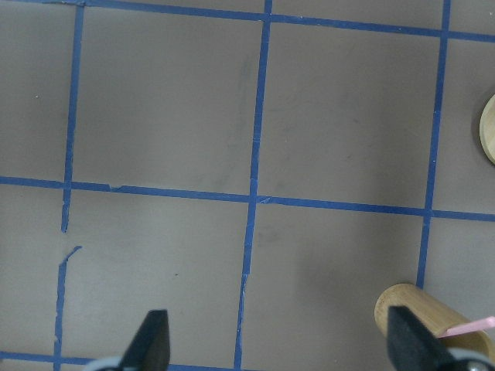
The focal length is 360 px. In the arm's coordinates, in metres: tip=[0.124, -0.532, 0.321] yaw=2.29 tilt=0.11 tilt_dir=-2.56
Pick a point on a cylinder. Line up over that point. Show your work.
Cylinder: at (438, 317)
Spot straight below the gripper: (255, 232)
Offset right in the image ≈ 0.190 m
Offset up in the image ≈ -0.083 m
Image right, in the arm's axes = (cos(yaw), sin(yaw)) = (cos(2.29), sin(2.29)) = (-0.659, 0.752)
Image up, in the arm's axes = (-sin(yaw), cos(yaw)) = (-0.752, -0.659)
Move = offset right × image right + offset up × image up = 0.190 × (-0.659, 0.752) + (-0.083) × (-0.752, -0.659) = (-0.063, 0.198) m
Goal = tip + move = (0.124, -0.532) + (-0.063, 0.198) = (0.061, -0.334) m
Length of the move = √((-0.063)² + 0.198²) = 0.208 m
Lined up before moving (within 0.02 m)? 0.208 ≥ 0.02, so no
